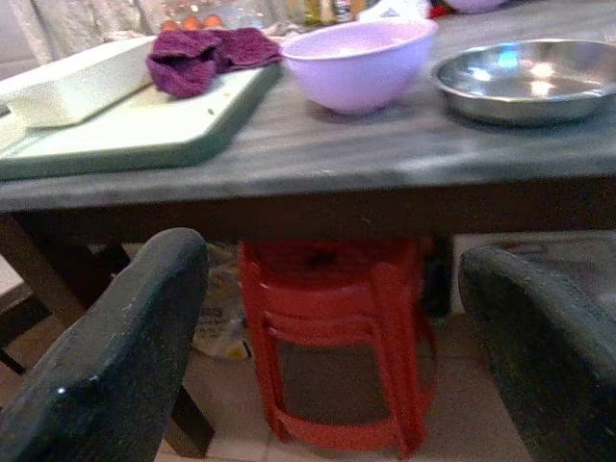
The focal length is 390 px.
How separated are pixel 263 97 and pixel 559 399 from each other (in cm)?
45.1

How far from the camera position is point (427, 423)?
82.9 centimetres

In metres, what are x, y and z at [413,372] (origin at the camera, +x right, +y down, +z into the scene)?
(0.172, 0.237, 0.644)

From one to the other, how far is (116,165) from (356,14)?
50.3cm

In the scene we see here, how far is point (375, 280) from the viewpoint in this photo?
1.816 ft

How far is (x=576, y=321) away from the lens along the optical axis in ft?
0.21

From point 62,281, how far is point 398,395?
21.10 inches

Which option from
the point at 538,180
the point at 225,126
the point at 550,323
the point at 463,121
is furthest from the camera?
the point at 225,126

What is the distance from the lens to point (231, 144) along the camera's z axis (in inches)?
14.64

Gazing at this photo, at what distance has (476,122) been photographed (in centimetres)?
30.4

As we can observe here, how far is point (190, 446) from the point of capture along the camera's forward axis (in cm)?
81.8

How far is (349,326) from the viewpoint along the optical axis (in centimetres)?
57.0

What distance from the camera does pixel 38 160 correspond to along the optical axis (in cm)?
37.4

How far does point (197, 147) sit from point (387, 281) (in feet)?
1.09

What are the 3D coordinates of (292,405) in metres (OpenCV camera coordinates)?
(-0.040, 0.404, 0.894)

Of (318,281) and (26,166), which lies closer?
(26,166)

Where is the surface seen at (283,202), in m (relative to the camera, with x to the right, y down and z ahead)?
(-0.021, -0.022, 0.317)

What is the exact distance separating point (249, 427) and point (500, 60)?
86.7 centimetres

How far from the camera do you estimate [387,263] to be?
558 mm

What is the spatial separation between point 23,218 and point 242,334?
0.63m

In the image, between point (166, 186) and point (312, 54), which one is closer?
point (166, 186)

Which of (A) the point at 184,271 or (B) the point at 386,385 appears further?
(B) the point at 386,385

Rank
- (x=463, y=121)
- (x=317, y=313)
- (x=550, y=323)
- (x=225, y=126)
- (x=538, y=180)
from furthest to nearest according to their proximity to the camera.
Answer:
1. (x=317, y=313)
2. (x=225, y=126)
3. (x=463, y=121)
4. (x=538, y=180)
5. (x=550, y=323)
